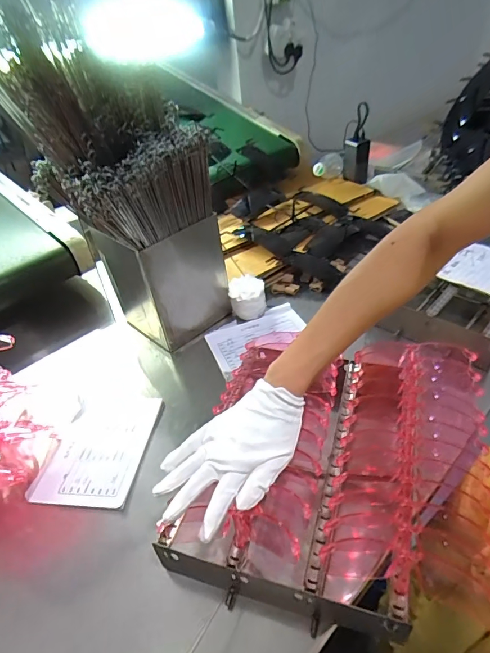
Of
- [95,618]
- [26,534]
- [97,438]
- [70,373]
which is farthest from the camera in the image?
[70,373]

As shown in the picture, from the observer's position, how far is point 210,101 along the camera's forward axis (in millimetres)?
1298

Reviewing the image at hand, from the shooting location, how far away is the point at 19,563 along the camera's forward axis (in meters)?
0.48

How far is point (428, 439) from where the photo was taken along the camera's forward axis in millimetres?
432

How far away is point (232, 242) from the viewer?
3.071 feet

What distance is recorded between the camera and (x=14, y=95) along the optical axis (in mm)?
459

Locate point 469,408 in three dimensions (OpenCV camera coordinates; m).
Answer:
(0.248, 0.090, 0.445)

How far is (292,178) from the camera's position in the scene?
119.4 cm

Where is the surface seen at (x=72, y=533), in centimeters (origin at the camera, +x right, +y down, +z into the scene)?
(-20.7, 24.9, 49.6)

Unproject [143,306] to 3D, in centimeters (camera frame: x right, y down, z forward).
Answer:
(-19.9, -3.9, 82.0)

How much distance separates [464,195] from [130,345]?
589mm

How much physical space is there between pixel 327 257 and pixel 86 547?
664 mm

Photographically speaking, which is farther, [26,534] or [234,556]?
[26,534]

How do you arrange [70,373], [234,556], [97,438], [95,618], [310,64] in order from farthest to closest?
1. [310,64]
2. [70,373]
3. [97,438]
4. [95,618]
5. [234,556]

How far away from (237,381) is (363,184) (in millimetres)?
864

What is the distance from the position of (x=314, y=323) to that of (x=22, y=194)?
82.3 cm

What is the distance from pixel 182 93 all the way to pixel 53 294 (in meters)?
0.72

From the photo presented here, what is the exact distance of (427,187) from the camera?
1.07 meters

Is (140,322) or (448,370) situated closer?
(448,370)

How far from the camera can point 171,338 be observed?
71.1 cm

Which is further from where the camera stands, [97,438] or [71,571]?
[97,438]

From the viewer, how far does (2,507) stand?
0.53 metres

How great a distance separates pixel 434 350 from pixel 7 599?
574mm
